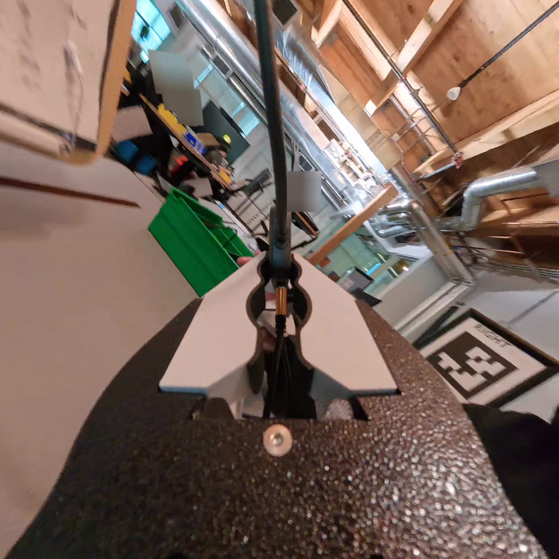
Is the spot at (179,550) less than 8 centimetres away from where the picture was taken?
Answer:
yes
Depth comparison between the dark hub at (279,248) and the spot at (225,400): which is farther? Answer in a sentence.
Answer:
I think the dark hub at (279,248).
Depth reading at the gold-collared plug at (281,299)? Answer in a sentence.
Answer:
It's about 12.7 centimetres away.
Looking at this photo, what's the depth of the spot at (402,98)? Answer in a sentence.
Answer:
Its depth is about 338.7 centimetres.
